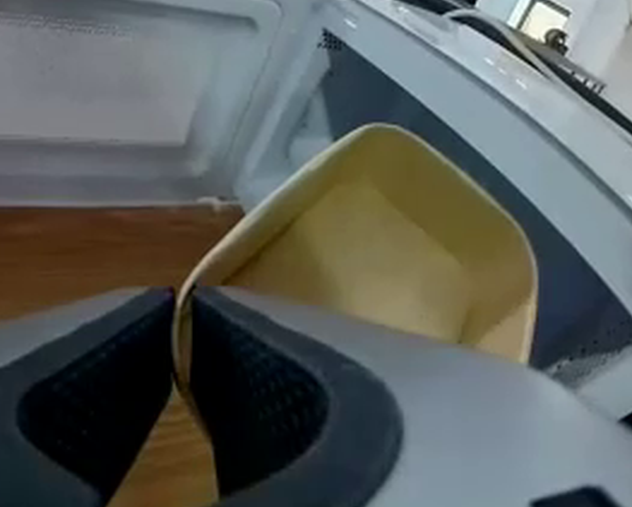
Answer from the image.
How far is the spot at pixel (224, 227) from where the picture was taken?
388 millimeters
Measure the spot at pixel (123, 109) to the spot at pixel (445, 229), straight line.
237 millimeters
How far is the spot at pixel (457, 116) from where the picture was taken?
205 millimeters
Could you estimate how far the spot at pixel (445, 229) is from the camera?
199 millimeters
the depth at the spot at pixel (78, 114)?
221 millimeters
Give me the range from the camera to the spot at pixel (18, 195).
254 millimeters
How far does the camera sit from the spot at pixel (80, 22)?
161 millimeters
